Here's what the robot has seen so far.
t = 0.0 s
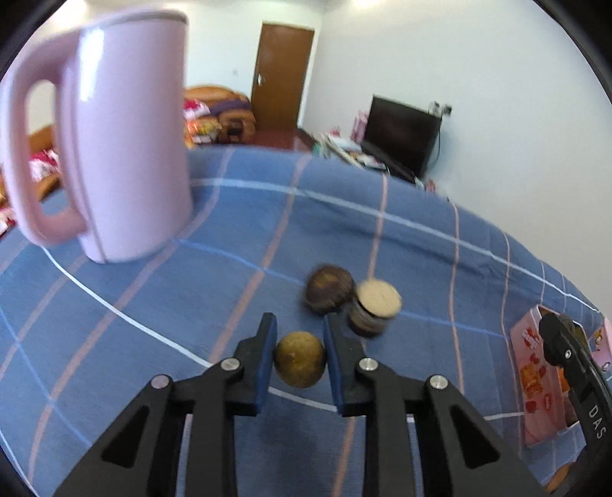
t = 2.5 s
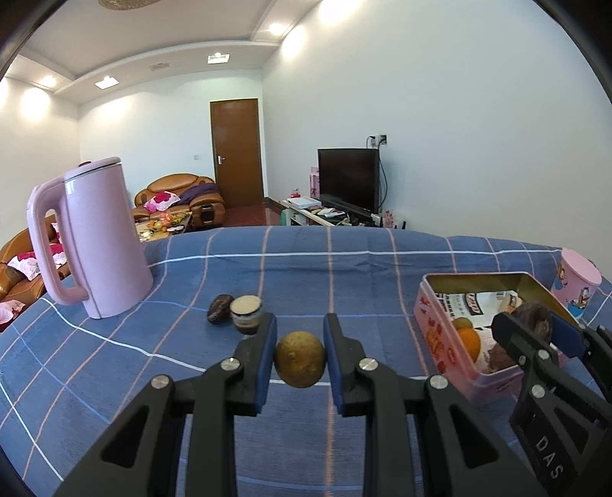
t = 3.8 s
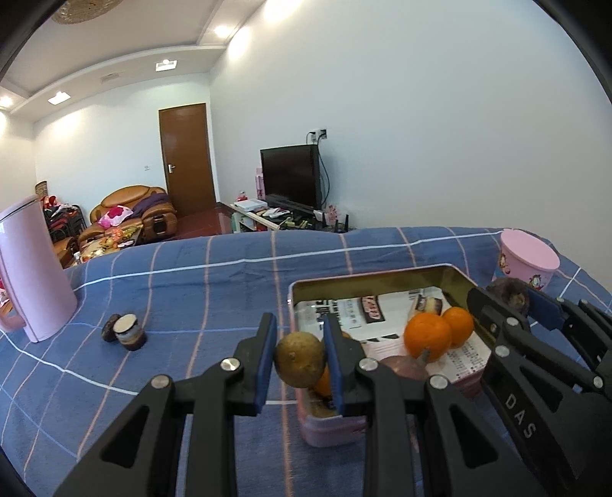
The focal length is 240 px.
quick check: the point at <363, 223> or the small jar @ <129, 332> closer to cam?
The small jar @ <129, 332> is closer.
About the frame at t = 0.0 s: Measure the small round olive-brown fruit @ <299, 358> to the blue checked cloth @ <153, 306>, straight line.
About 11.8 centimetres, straight-line.
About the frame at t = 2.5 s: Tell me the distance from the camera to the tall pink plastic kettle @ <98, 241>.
22.2 centimetres from the camera.
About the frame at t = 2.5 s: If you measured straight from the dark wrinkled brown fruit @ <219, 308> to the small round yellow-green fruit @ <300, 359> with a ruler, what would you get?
It comes to 17.0 centimetres.
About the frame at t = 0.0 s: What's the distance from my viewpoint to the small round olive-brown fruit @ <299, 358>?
Looks like 9.5 centimetres.
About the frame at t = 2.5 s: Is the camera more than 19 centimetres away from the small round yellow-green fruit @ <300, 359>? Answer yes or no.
no
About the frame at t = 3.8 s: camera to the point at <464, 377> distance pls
11.2 centimetres or so.
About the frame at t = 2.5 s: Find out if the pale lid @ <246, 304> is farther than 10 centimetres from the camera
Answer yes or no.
yes
